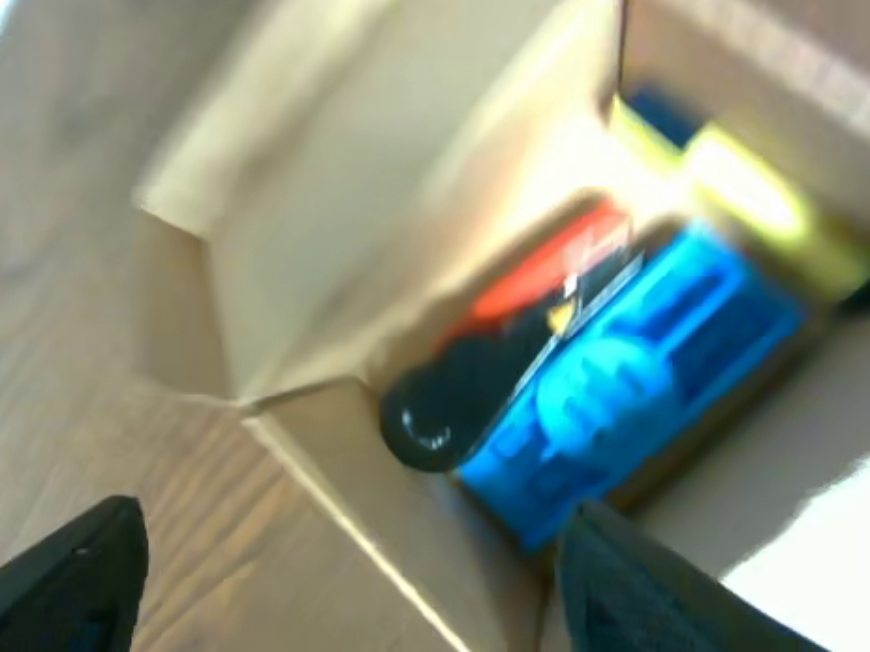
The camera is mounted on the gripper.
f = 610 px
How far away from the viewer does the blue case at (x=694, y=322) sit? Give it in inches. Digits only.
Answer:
9.2
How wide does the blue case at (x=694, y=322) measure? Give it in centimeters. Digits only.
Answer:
5.2
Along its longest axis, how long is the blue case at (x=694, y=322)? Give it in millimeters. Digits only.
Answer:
144
